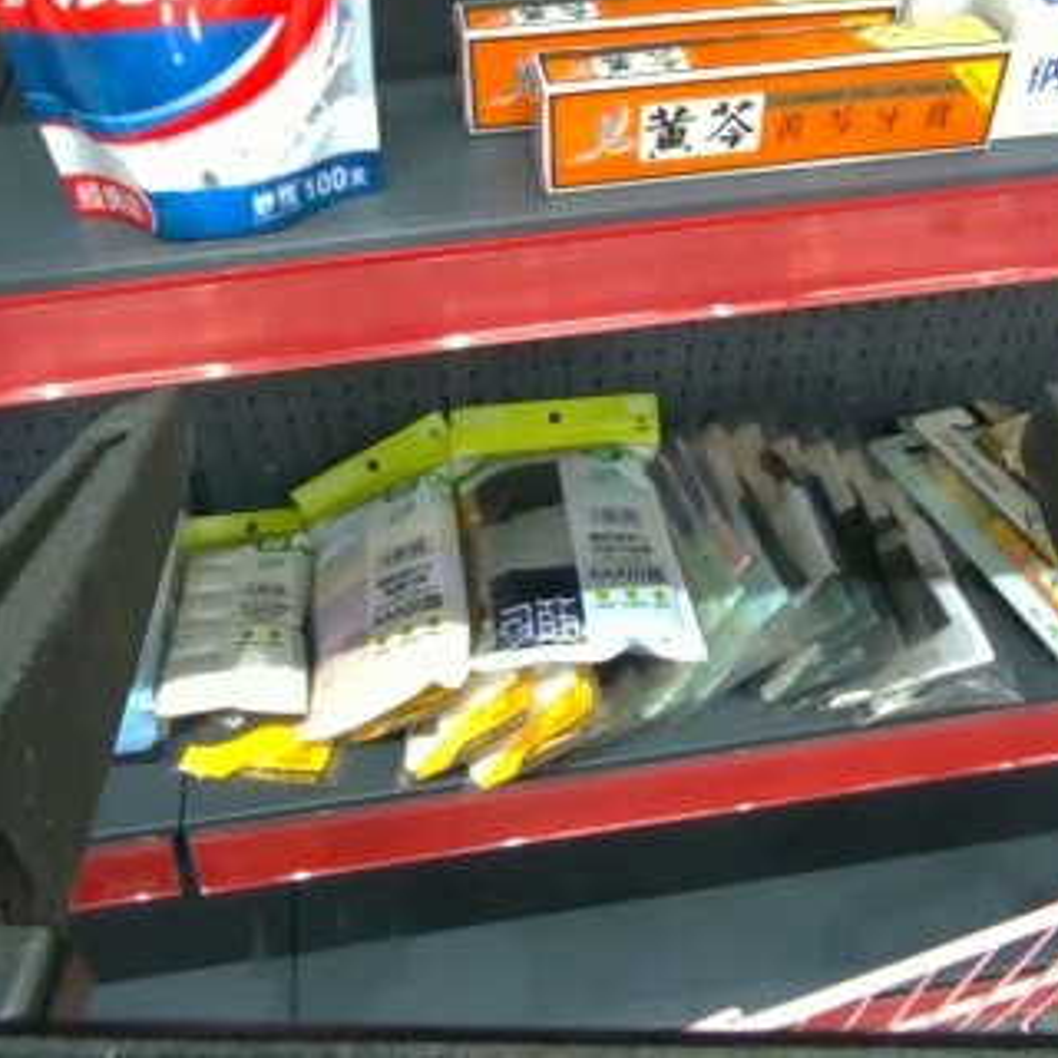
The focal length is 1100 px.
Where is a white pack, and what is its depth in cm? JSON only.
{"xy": [239, 659], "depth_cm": 71.2}
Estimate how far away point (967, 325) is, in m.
0.886
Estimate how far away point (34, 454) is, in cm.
79.8
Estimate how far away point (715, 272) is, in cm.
41.2
